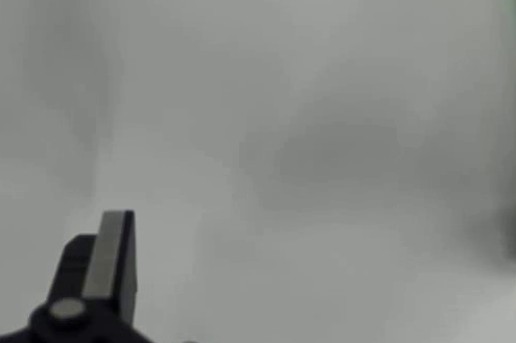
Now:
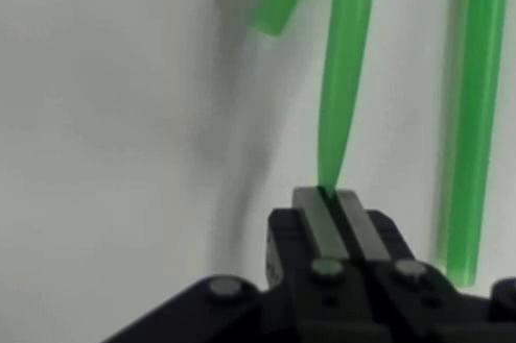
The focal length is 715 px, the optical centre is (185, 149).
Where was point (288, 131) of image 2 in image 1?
[454, 315]
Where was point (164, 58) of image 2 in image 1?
[334, 220]
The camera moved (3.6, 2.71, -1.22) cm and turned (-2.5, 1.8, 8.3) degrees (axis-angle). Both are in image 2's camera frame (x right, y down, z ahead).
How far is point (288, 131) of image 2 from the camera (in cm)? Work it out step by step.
Match in image 1: (454, 315)
Lens distortion: small
With the camera's turn undone = (454, 315) rotated by (2.5, -1.8, -8.3) degrees = (445, 243)
Parallax in x = 445 - 288 = 157 px
Pixels from centre = 445 - 185 = 260 px
Depth = (focal length · move right - pixels from centre · move ahead) / parallax = (715 · 3.6 - 260 · (-1.22)) / 157 = (2574 - (-317.2)) / 157 = 2891.2 / 157 = 18.4 cm
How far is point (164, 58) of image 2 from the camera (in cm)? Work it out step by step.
Match in image 1: (334, 220)
Lens distortion: small
With the camera's turn undone = (334, 220) rotated by (2.5, -1.8, -8.3) degrees = (317, 168)
Parallax in x = 317 - 164 = 153 px
Pixels from centre = 317 - 185 = 132 px
Depth = (focal length · move right - pixels from centre · move ahead) / parallax = (715 · 3.6 - 132 · (-1.22)) / 153 = (2574 - (-161.04)) / 153 = 2735.04 / 153 = 17.9 cm
